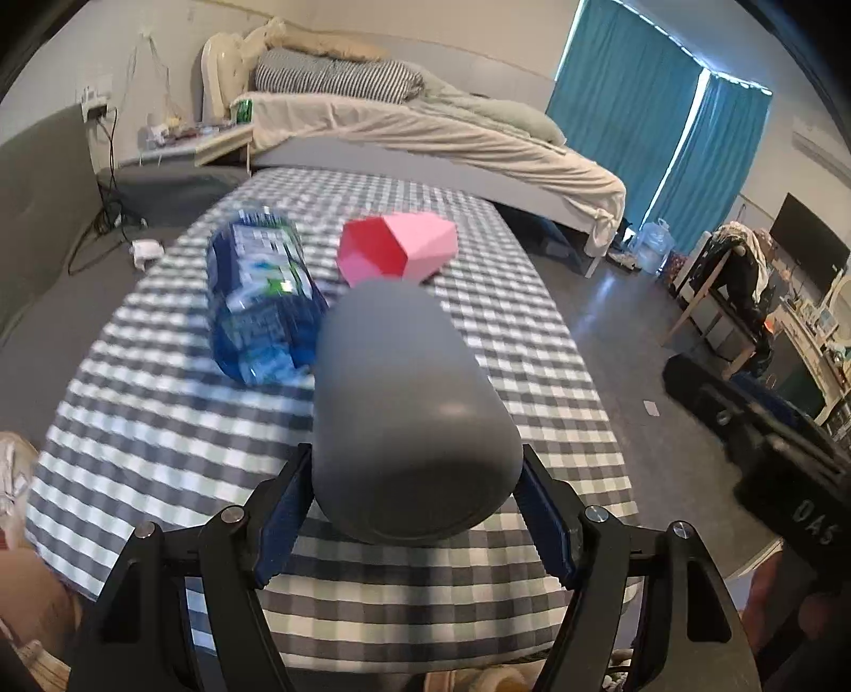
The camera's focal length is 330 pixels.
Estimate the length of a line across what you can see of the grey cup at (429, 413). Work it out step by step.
True span: about 6.1 cm
Opposite edges: (313, 408), (511, 417)
Span in the image = sqrt((511 - 313)^2 + (417 - 408)^2) = 198 px
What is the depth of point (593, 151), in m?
2.211
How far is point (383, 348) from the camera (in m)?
0.099
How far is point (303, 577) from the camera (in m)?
0.112
